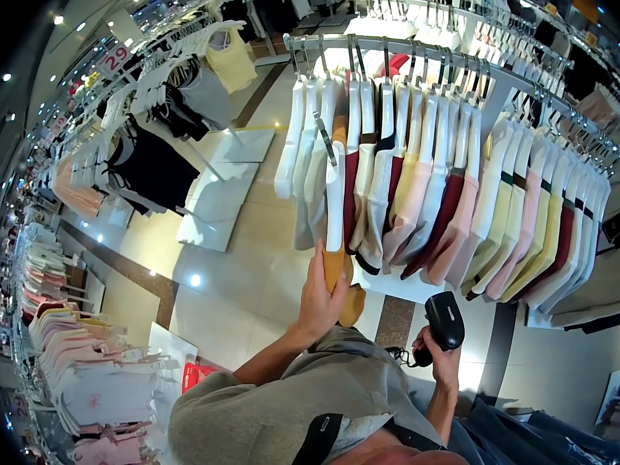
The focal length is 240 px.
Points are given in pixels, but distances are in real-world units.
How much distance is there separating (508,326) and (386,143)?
5.882ft

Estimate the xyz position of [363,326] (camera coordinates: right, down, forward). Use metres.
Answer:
(0.339, 0.600, 1.413)

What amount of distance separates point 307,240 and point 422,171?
289 millimetres

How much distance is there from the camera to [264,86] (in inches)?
120.31

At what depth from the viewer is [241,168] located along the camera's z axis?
7.252 ft

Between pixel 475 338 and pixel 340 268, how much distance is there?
1.846 meters

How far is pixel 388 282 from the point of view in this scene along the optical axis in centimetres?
153.4

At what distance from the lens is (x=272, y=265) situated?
1814 mm

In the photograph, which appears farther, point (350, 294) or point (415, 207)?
point (350, 294)

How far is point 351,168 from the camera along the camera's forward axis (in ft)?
1.296

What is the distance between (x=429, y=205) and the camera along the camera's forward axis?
0.352 meters

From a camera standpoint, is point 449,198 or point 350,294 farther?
point 350,294

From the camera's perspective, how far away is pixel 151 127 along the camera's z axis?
114.8cm

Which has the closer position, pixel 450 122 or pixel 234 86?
pixel 450 122

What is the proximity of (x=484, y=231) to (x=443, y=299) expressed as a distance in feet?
0.448

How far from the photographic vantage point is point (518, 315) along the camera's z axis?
3.948ft

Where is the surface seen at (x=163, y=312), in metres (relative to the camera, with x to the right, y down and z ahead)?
(-1.412, 0.728, 1.868)

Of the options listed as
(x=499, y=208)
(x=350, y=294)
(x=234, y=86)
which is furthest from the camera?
(x=234, y=86)

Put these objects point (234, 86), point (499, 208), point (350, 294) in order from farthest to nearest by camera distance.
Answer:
1. point (234, 86)
2. point (350, 294)
3. point (499, 208)

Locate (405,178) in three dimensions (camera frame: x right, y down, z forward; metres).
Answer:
(0.161, -0.094, 0.374)

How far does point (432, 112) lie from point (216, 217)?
200.6 cm

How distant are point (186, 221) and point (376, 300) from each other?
1807 millimetres

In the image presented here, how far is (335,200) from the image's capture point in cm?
33.6
